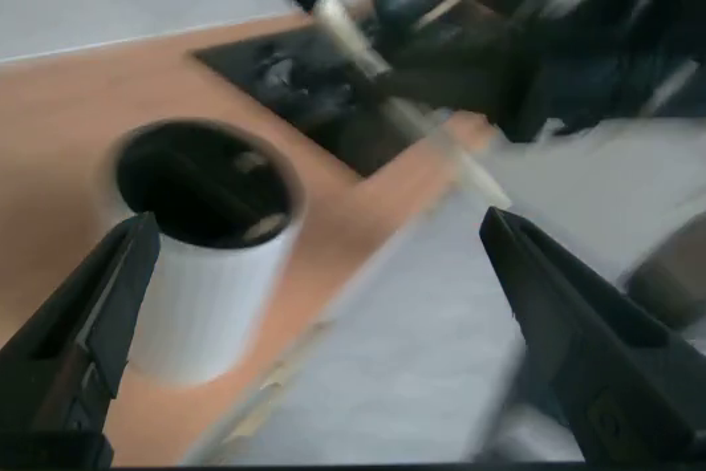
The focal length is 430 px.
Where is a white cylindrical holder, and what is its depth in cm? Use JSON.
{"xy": [222, 259], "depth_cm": 25.9}
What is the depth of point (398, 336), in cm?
170.1
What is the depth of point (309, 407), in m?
1.402
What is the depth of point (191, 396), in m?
0.405
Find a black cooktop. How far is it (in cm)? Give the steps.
Location: (284, 67)
Opposite edges: (249, 38), (404, 148)
Span in pixels = √((404 − 249)² + (148 − 38)²) = 190 px
Real span ≈ 39.9 cm
Distance = focal length × real span / span in pixels = 430 × 39.9 / 190 = 90.3 cm
